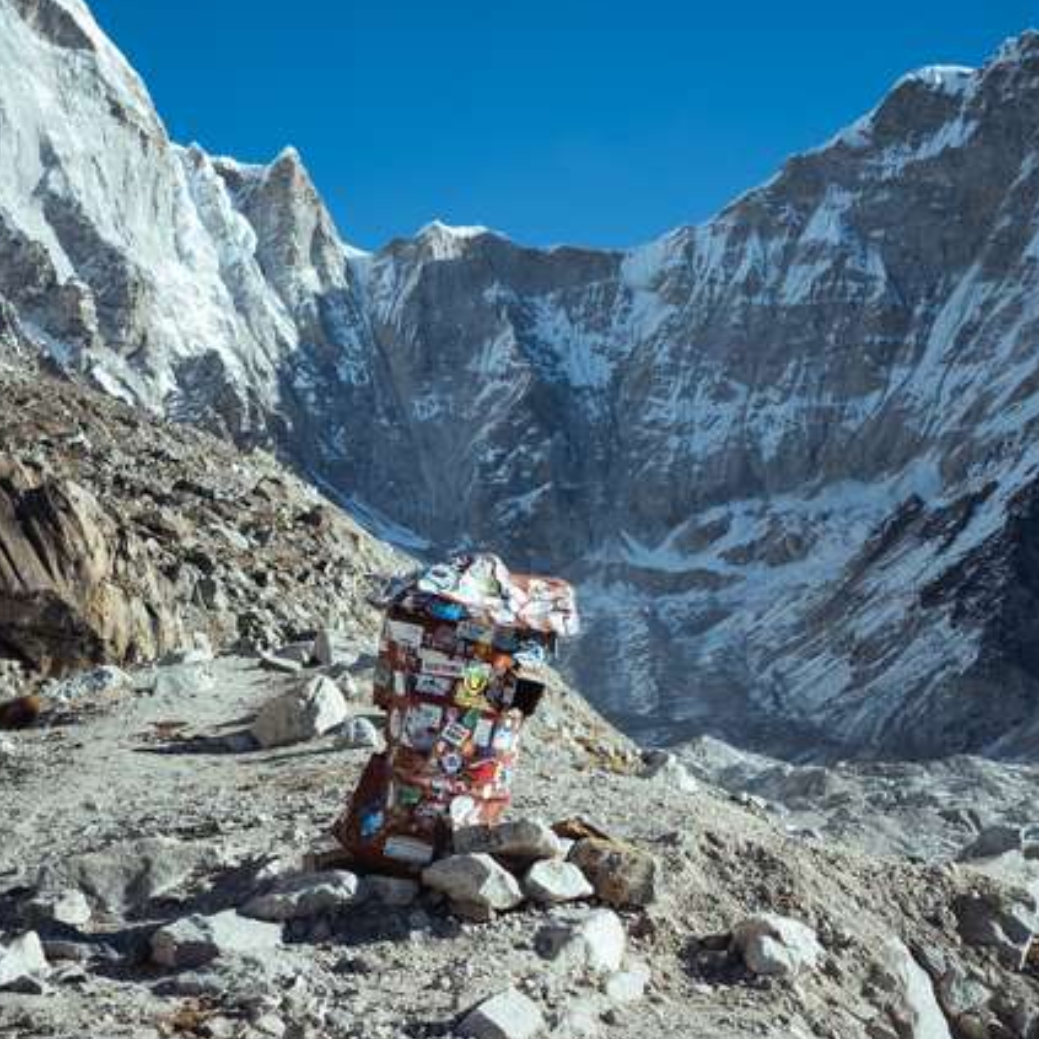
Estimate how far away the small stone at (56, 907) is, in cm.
911.7
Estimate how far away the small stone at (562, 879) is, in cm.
915.2
